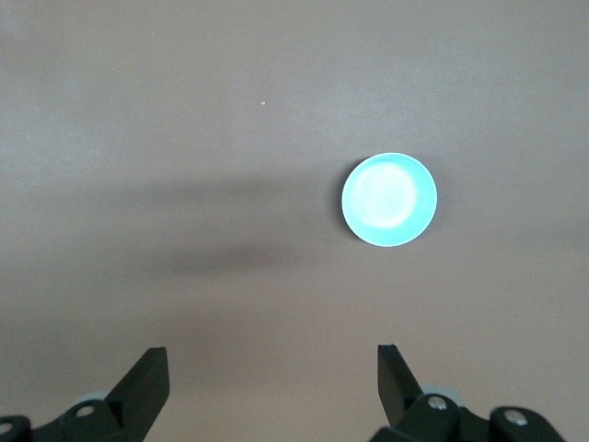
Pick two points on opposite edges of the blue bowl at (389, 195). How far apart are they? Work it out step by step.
True size ≈ 12.0 cm
Edge pixels: (341, 199), (436, 199)
Size in pixels = 436 − 341 = 95 px
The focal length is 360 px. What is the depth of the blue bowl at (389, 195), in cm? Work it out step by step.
Distance = focal length × true size ÷ size in pixels = 360 × 12.0 ÷ 95 = 45.5 cm
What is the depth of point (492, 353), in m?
0.529
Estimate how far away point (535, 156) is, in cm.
47.3
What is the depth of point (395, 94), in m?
0.465
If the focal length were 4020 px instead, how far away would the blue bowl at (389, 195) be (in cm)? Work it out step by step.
Distance = focal length × true size ÷ size in pixels = 4020 × 12.0 ÷ 95 = 507.8 cm
